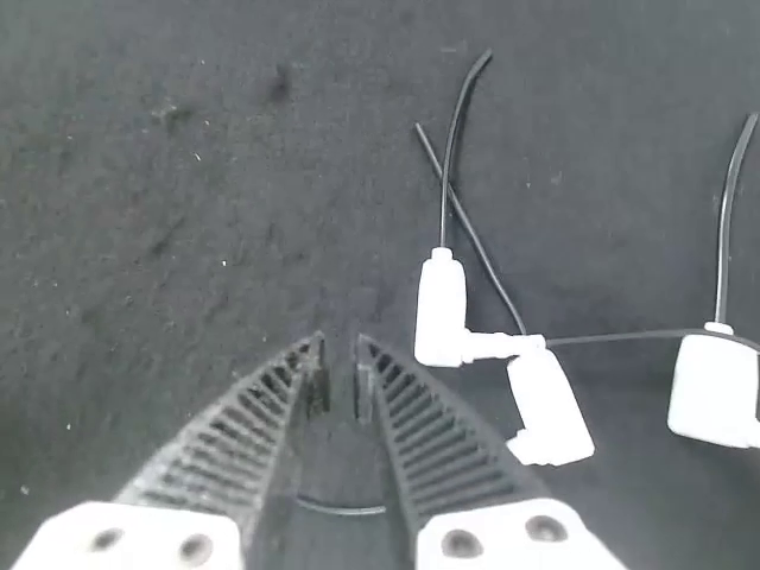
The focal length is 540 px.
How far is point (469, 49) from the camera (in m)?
0.307
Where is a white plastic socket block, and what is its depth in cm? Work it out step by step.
Position in the image: (714, 397)
Edge pixels: (711, 442), (726, 340)
Size in the image = sqrt((726 - 711)^2 + (442 - 340)^2) = 103 px
True size ≈ 4.9 cm
Distance from the camera = focal length * true size / size in the image = 540 * 4.9 / 103 = 25.7 cm
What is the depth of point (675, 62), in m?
0.305
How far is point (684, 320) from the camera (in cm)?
27.6
